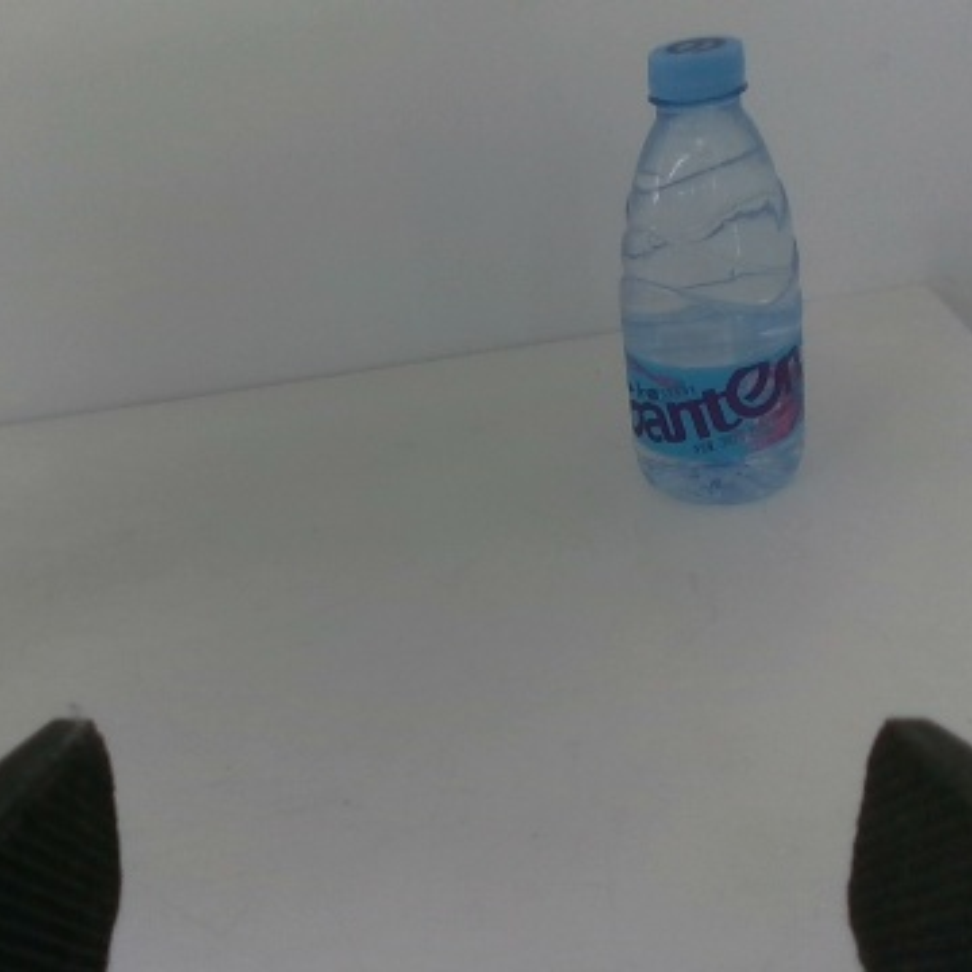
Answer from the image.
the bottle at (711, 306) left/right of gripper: Right.
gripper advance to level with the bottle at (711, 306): 32.8cm.
